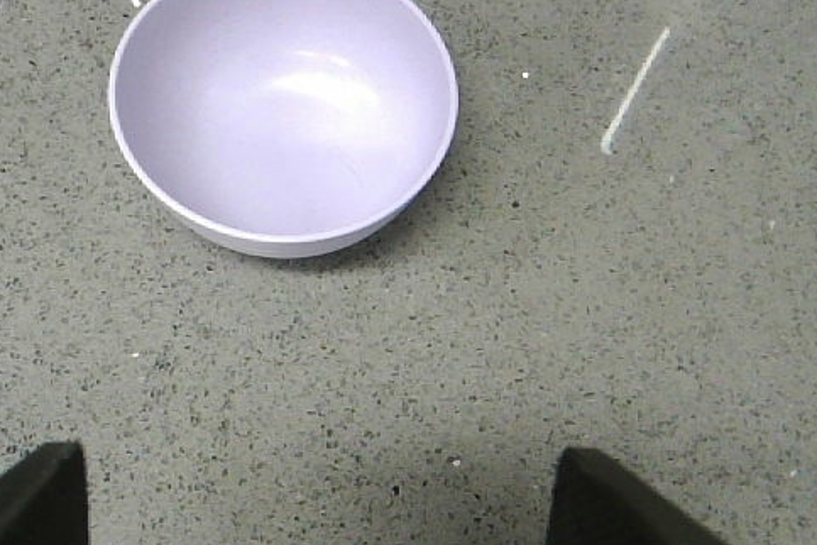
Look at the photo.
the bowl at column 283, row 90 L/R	left
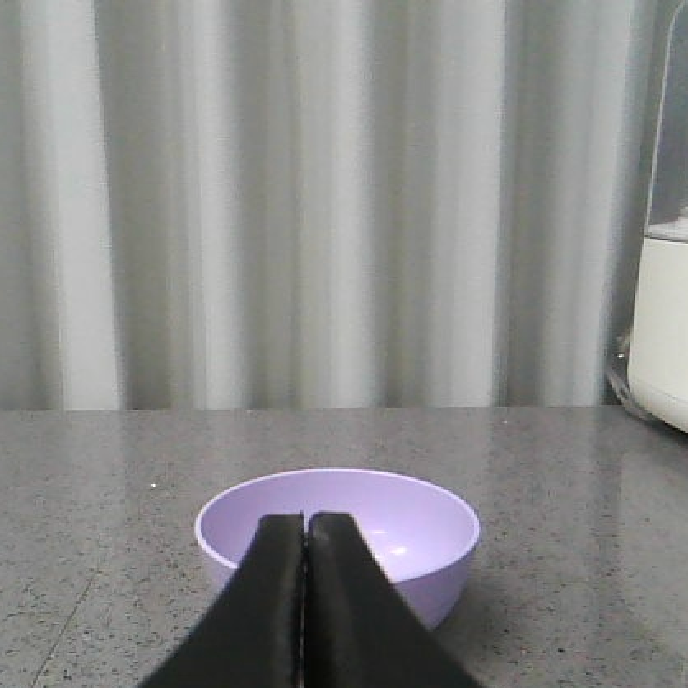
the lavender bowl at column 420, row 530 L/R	right
